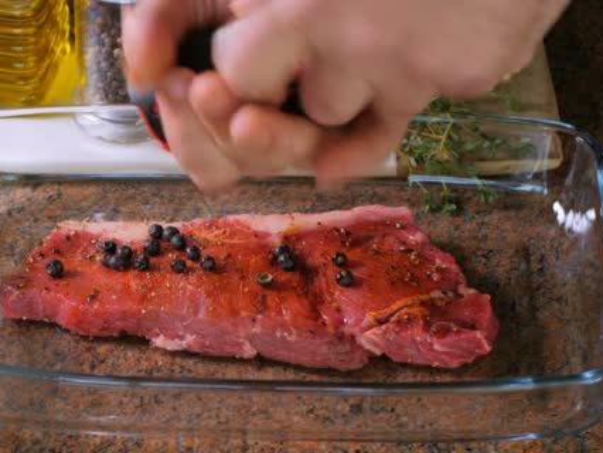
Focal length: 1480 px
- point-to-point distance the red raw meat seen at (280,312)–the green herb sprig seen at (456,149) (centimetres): 12.6
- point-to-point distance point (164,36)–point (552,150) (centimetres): 29.8
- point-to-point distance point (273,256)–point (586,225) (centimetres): 15.0
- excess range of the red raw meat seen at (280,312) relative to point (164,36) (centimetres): 17.8
